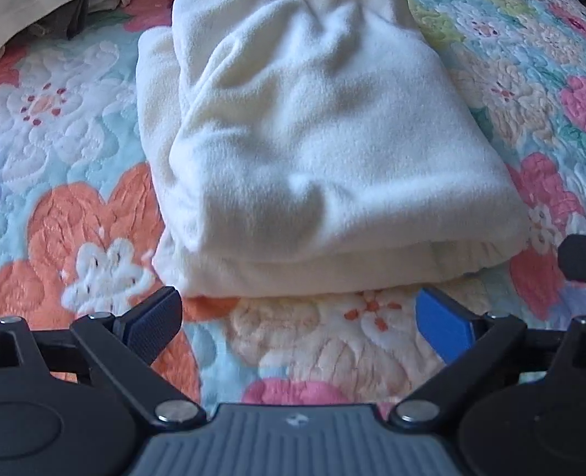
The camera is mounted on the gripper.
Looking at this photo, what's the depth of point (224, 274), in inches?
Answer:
Approx. 9.0 in
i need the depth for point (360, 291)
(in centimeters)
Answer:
Approx. 27.0 cm
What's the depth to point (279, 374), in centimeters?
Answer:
Approx. 23.4 cm
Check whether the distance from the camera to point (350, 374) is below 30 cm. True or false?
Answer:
True
